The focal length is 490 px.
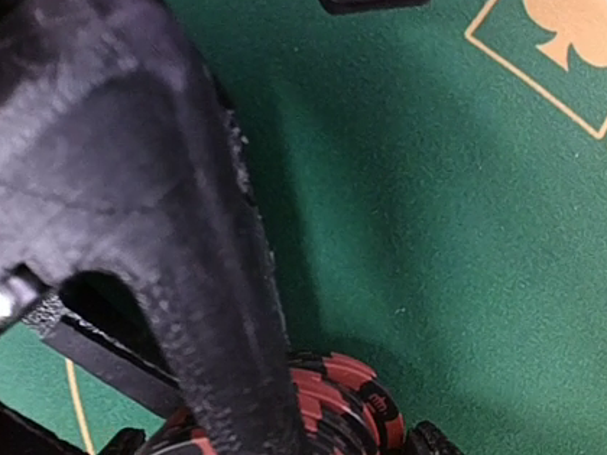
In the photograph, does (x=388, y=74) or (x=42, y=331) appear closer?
(x=42, y=331)

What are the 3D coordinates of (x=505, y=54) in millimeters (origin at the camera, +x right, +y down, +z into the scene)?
(50, -42, 109)

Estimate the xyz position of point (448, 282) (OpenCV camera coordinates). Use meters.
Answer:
(0.032, 0.012, 0.106)

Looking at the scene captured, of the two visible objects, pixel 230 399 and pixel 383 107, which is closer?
pixel 230 399

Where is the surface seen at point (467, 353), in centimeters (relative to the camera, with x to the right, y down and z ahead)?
(3.7, 2.8, 10.4)

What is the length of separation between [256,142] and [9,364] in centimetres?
8.9

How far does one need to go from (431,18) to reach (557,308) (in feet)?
0.25

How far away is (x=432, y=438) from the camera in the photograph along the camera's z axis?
0.280 feet

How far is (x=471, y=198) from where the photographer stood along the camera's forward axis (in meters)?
0.11

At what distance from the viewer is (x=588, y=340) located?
0.331 ft

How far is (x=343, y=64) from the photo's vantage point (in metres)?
0.11

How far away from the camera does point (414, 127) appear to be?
110 mm

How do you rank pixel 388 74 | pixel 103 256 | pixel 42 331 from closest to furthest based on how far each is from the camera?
pixel 103 256, pixel 42 331, pixel 388 74

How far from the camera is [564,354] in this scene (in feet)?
0.33

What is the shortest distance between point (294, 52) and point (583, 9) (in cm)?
7.9

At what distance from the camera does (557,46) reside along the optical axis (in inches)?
4.25

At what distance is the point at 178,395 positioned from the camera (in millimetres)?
95

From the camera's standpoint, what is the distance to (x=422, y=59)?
4.36 inches

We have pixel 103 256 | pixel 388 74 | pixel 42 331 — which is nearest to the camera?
pixel 103 256

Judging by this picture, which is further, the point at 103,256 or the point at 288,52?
the point at 288,52

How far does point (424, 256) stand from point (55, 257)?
8.5 centimetres
